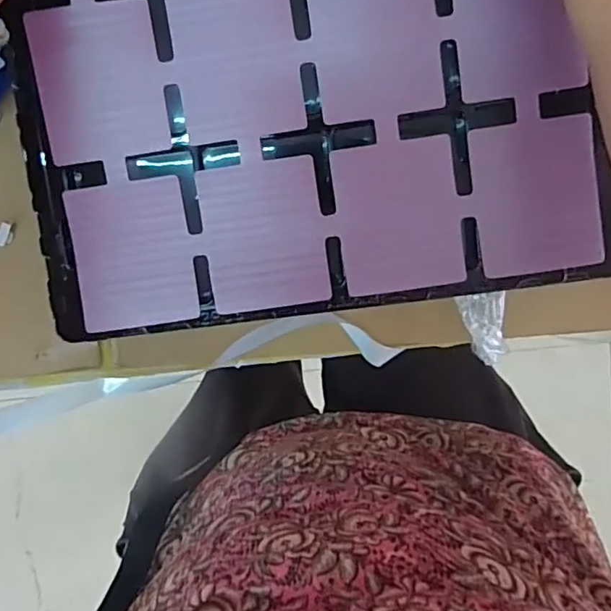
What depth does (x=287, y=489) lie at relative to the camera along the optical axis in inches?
14.36

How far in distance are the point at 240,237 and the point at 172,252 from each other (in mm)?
43

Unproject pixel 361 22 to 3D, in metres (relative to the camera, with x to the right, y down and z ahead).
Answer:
(0.033, -0.166, 0.292)

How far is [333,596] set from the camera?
11.15 inches

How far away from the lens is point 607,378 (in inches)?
51.30

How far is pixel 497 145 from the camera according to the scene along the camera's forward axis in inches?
12.53

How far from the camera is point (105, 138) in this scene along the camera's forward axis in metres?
0.306

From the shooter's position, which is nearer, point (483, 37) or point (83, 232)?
point (483, 37)

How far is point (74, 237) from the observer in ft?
1.073

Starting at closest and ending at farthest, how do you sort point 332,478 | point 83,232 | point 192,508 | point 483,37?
1. point 483,37
2. point 83,232
3. point 332,478
4. point 192,508

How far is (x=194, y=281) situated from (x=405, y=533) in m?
0.176

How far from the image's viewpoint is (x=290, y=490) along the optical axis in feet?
1.191

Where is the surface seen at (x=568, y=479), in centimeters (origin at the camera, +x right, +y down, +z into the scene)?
(19.7, 12.3, 46.2)

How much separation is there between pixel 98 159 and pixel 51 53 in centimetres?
6.6

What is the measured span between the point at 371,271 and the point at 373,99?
10.4cm

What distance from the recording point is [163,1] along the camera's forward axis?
28.6 cm

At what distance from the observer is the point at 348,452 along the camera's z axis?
392 millimetres

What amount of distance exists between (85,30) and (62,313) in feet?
0.568

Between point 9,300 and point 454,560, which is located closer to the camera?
point 454,560

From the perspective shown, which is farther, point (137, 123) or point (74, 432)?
point (74, 432)

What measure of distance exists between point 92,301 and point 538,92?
29.6 cm

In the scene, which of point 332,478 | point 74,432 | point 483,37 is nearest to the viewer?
point 483,37

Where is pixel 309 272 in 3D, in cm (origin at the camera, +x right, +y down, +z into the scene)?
(0.1, -2.4, 33.9)
